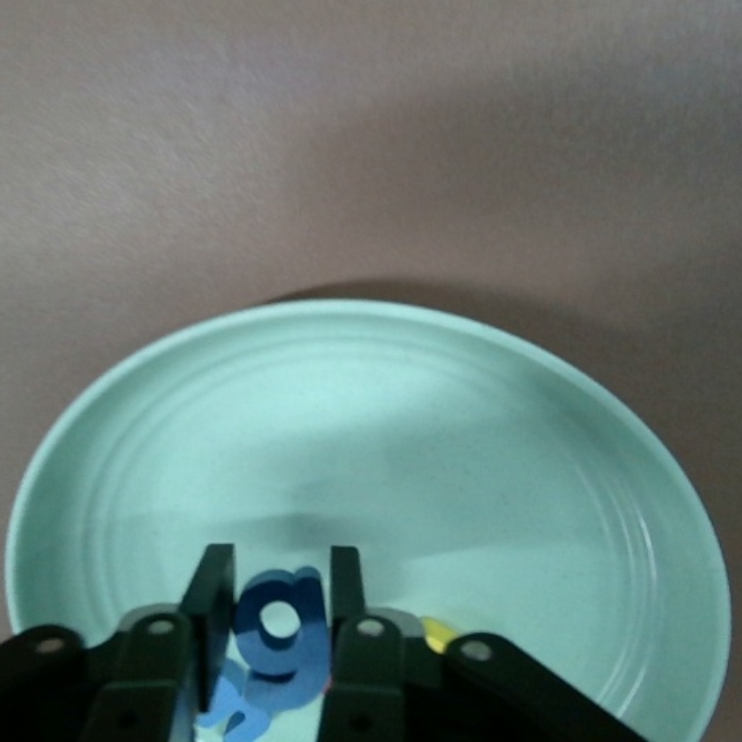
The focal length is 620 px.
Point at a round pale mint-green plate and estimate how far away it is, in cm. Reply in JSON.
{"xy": [506, 497], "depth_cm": 17.6}
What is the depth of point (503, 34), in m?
0.144
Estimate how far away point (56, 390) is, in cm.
18.7
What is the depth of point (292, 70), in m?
0.152
